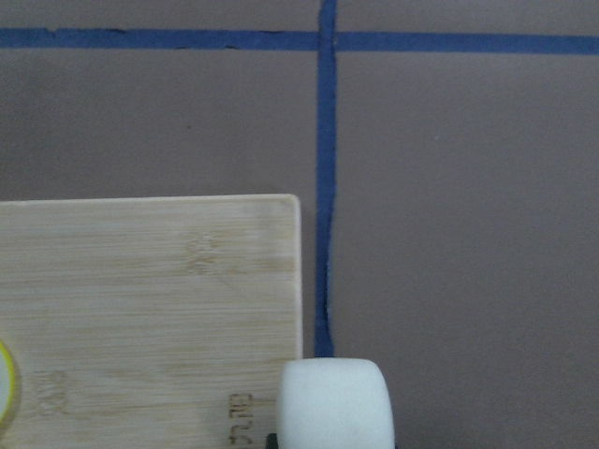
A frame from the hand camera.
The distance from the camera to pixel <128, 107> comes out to 8.2 inches.
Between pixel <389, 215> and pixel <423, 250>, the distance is 0.9 inches.
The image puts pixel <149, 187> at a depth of 8.1 inches.
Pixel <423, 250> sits 8.3 inches from the camera.
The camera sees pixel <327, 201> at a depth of 8.3 inches.
